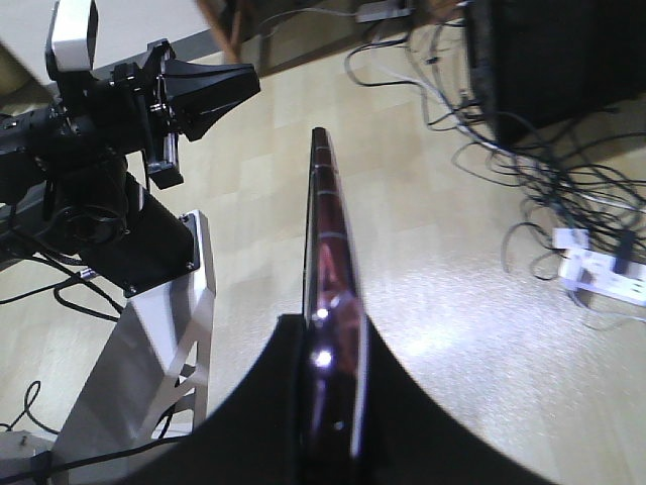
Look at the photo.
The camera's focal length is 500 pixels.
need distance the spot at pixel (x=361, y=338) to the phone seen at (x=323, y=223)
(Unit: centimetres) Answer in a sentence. A string stretched from the spot at pixel (x=361, y=338) to the phone seen at (x=323, y=223) would measure 3.2 centimetres.
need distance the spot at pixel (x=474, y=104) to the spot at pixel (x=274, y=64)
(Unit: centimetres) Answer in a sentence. A string stretched from the spot at pixel (x=474, y=104) to the spot at pixel (x=274, y=64) would measure 86.5 centimetres.
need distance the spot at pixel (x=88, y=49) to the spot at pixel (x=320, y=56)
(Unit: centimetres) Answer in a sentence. A string stretched from the spot at pixel (x=88, y=49) to the spot at pixel (x=320, y=56) would measure 171.9 centimetres.
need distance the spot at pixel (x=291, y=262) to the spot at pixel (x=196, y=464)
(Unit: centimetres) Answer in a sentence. A string stretched from the spot at pixel (x=291, y=262) to the spot at pixel (x=196, y=464) would measure 136.4 centimetres.
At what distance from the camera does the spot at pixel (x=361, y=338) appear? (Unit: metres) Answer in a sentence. The distance between the lens and the spot at pixel (x=361, y=338) is 0.090 metres.
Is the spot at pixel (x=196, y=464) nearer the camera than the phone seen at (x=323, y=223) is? Yes
